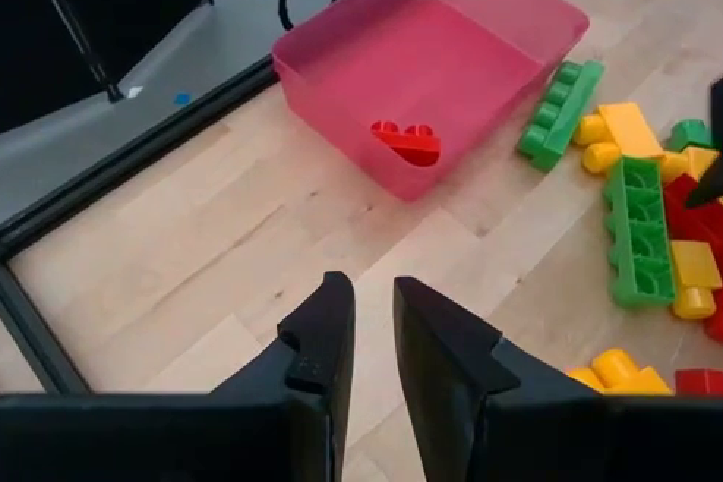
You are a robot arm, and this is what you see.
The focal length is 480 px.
range to the red block near column 701, row 381 = 0.331 m.
the yellow brick near column 692, row 254 measured width = 0.032 m.
the green block near column 559, row 113 width (real) = 0.038 m.
nearer to lens (the green block near column 559, row 113 / the yellow brick near column 692, row 254) = The yellow brick.
